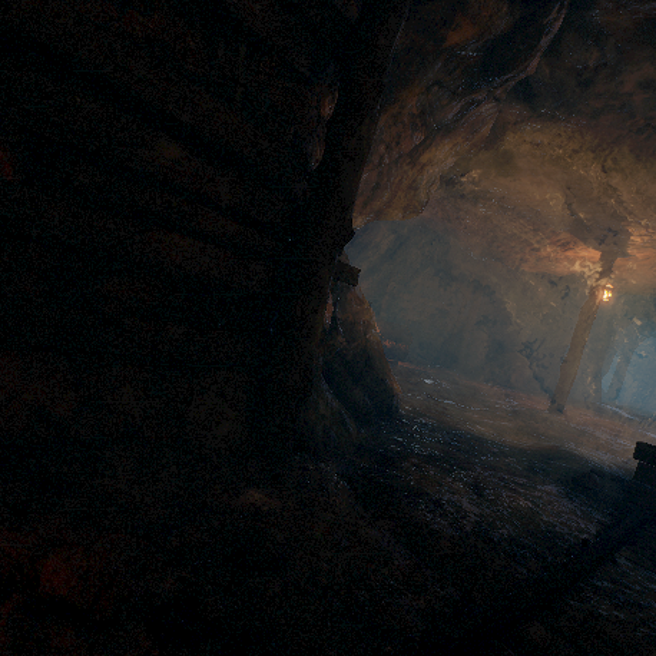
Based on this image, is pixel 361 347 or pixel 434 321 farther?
pixel 434 321

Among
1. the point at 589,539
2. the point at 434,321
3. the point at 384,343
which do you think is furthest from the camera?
the point at 434,321

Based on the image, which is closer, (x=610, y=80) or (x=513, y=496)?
(x=513, y=496)

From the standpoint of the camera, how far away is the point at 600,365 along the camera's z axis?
73.2 feet

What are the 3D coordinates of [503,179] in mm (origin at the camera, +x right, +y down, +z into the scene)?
(3483, -2902, 9458)

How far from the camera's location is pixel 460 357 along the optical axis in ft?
61.8

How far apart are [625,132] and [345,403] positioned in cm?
561

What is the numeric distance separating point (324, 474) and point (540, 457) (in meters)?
4.28

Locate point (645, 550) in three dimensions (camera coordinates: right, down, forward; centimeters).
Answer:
(270, 191, 387)

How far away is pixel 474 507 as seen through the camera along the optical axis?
362 cm

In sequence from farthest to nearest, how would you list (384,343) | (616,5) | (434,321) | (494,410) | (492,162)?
(434,321) > (384,343) > (494,410) > (492,162) > (616,5)

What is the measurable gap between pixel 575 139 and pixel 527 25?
117 inches

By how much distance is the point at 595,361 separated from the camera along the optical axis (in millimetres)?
22080

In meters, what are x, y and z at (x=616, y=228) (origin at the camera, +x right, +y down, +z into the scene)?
(7.04, -2.38, 11.63)

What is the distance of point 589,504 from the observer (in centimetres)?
483

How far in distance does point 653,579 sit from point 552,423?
6.86 metres

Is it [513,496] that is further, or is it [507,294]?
[507,294]

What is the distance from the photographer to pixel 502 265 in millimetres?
17434

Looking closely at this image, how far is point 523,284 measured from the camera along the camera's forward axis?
1916cm

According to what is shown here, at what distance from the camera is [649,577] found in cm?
332

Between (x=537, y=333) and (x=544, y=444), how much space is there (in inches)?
603

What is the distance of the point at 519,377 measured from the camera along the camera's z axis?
60.8ft

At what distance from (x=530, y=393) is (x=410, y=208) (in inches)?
470
